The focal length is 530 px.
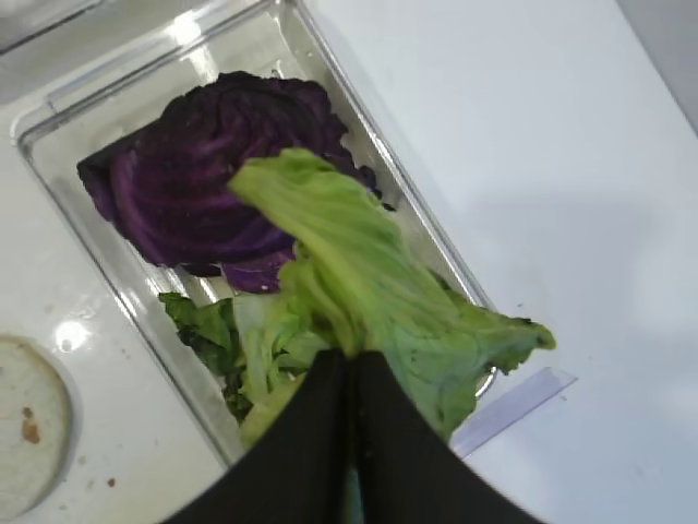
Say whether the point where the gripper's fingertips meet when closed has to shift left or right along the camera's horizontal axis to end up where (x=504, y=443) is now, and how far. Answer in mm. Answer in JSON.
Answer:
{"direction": "right", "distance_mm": 83}

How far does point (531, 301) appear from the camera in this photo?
29.8cm

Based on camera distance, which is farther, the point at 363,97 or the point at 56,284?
the point at 363,97

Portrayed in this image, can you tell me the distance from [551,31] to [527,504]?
26.5 centimetres

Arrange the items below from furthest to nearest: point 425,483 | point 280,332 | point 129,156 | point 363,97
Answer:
point 363,97
point 129,156
point 280,332
point 425,483

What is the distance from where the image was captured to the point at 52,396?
9.89 inches

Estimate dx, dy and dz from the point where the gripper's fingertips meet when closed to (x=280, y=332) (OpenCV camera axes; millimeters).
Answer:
(-17, -13, 6)

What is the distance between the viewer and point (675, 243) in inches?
12.22

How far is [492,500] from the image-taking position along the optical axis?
66mm

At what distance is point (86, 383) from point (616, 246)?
0.292 m

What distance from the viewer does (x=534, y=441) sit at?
0.962ft

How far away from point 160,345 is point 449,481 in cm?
22.7

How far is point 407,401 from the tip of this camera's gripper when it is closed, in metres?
0.028

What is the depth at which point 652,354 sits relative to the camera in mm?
304

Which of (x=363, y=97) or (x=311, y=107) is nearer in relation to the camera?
(x=311, y=107)

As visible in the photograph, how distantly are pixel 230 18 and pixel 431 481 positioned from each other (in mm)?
274

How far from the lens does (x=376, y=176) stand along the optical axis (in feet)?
0.871

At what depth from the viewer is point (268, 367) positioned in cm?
12.4

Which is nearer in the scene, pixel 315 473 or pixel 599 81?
pixel 315 473

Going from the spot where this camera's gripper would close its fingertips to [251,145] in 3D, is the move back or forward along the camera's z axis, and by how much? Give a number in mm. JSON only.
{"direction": "forward", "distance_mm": 119}

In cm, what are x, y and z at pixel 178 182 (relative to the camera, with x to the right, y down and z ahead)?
(-7.7, -2.8, 23.7)

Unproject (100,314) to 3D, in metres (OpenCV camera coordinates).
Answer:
(-0.125, 0.034, 0.267)

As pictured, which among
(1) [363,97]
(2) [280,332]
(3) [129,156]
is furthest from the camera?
(1) [363,97]

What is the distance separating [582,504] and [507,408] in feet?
0.220

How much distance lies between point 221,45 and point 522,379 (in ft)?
0.796

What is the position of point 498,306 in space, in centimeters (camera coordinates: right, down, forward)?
(8.1, 3.3, 29.5)

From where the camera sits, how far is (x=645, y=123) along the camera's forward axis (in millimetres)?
313
